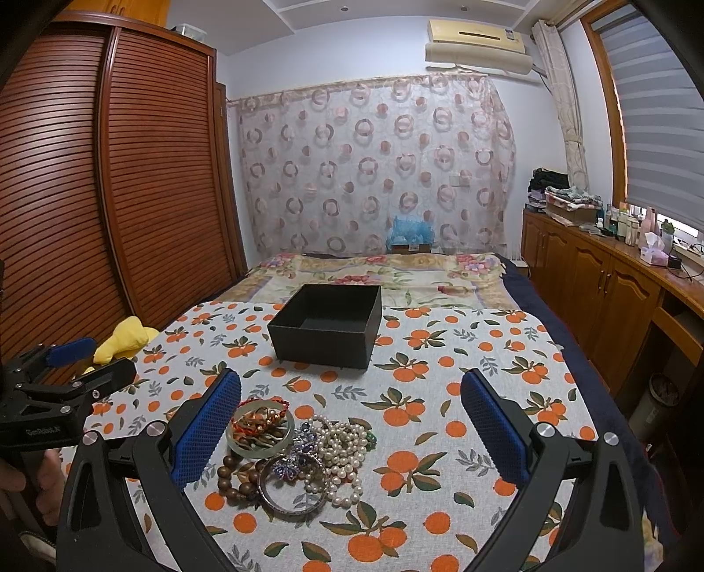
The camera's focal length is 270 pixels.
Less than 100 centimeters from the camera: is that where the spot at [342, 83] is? No
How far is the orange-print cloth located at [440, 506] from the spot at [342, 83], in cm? The distance is about 242.9 centimeters.
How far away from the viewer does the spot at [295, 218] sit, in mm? I'd estimate 2254 millimeters.
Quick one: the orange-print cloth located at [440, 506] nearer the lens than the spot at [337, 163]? Yes
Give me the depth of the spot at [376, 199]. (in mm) The spot at [376, 199] sits about 2090 millimeters away.
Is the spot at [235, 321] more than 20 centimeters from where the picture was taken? Yes
